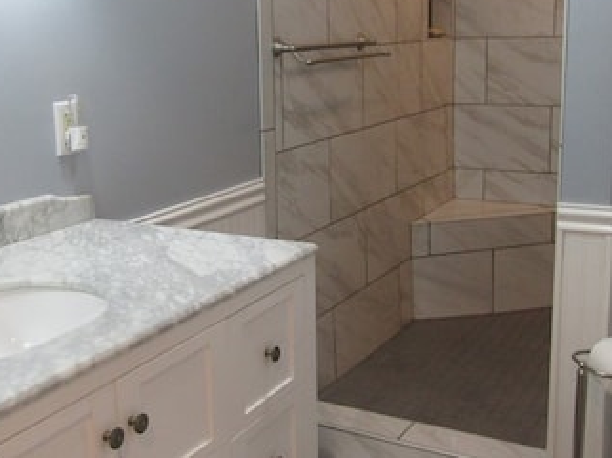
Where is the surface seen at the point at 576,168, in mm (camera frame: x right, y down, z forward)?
(679, -152, 2149)

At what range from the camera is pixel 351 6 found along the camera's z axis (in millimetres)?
3020

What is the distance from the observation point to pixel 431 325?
12.2ft

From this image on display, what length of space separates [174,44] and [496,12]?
2264mm

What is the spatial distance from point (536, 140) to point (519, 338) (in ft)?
3.21

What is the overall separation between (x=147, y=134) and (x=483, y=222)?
83.6 inches

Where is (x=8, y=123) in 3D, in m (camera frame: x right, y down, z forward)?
(-0.58, -0.21, 1.62)

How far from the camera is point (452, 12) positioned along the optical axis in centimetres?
398

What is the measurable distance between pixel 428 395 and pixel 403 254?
2.54 ft

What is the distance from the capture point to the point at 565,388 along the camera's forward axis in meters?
2.28

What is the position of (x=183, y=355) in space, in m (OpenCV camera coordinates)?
(-0.18, 0.19, 1.25)

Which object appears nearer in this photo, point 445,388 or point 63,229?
point 63,229

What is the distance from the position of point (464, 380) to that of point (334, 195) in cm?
83

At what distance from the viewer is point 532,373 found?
3.21m

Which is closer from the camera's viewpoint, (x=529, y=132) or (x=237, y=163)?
(x=237, y=163)

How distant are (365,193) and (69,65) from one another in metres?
1.68

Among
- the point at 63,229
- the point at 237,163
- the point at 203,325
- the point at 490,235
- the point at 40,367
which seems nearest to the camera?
the point at 40,367

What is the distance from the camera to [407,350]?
3.45 m

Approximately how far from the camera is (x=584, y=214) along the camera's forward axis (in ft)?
7.06

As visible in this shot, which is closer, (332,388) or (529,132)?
(332,388)

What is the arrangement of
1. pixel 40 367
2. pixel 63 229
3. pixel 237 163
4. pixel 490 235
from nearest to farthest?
pixel 40 367 < pixel 63 229 < pixel 237 163 < pixel 490 235

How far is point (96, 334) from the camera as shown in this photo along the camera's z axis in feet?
3.73

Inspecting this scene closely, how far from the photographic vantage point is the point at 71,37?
1757 millimetres
